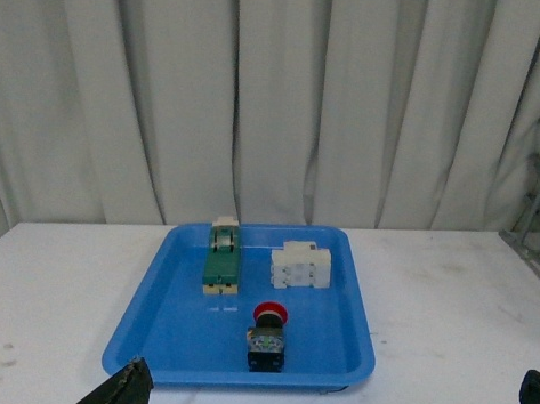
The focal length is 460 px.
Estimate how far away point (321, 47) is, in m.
0.584
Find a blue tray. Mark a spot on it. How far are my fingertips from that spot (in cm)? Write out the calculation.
Where the fingertips would meet: at (325, 366), depth ≈ 10.2 cm
Blue tray: at (188, 332), depth ≈ 51.6 cm
Forward = object depth − fingertip depth = 51.6 − 10.2 = 41.4 cm
Right of the fingertips ≈ -11.9 cm
Down from the fingertips ≈ 4.9 cm
Distance = √(forward² + right² + down²) = √(41.4² + (-11.9)² + 4.9²) = 43.4 cm
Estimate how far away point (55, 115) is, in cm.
63.7
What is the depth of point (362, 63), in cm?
59.8
